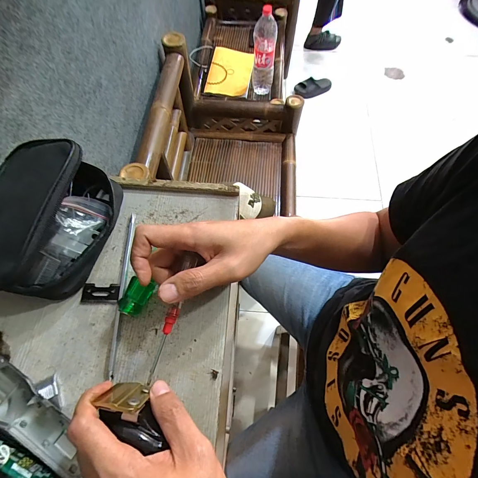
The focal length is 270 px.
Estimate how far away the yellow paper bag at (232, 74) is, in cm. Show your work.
Edges: (234, 49), (224, 96)
Physical size: about 23.1 cm
Size in the image = sqrt((234 - 224)^2 + (96 - 49)^2) = 48 px
Depth = focal length * physical size / size in the image = 270 * 23.1 / 48 = 129.9 cm
